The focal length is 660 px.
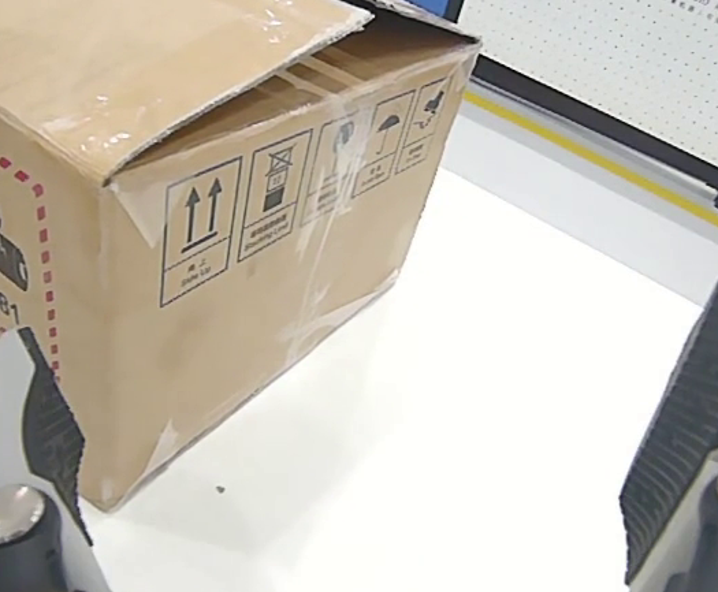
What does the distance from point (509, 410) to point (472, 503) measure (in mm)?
68

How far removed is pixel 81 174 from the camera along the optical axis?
0.587ft

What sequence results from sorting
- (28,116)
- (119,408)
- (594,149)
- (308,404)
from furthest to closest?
1. (594,149)
2. (308,404)
3. (119,408)
4. (28,116)

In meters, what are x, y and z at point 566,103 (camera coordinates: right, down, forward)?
(0.768, -0.699, 2.443)

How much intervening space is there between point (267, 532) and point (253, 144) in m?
0.170

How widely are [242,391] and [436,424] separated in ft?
0.347

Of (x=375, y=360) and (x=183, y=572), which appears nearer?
(x=183, y=572)

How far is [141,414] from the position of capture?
26.1 cm

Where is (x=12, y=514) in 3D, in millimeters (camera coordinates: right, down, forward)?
(-42, 27, 82)

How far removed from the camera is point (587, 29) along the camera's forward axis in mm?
2284

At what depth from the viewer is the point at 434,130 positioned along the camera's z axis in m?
0.345

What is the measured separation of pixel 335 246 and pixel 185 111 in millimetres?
138

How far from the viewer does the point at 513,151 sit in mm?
2133

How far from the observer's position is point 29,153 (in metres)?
0.189

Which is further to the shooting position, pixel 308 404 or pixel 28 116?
pixel 308 404

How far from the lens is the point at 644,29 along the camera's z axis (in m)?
2.185

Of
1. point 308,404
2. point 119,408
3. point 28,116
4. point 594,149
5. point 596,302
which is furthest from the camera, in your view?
point 594,149

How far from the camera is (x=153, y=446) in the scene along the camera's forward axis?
0.286 meters

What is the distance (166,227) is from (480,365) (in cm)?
24.3

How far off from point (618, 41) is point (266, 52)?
2.372m

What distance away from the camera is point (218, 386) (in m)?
0.304

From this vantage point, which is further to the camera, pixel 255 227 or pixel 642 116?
pixel 642 116

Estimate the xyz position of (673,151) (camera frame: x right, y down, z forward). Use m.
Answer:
(1.128, -0.497, 2.323)
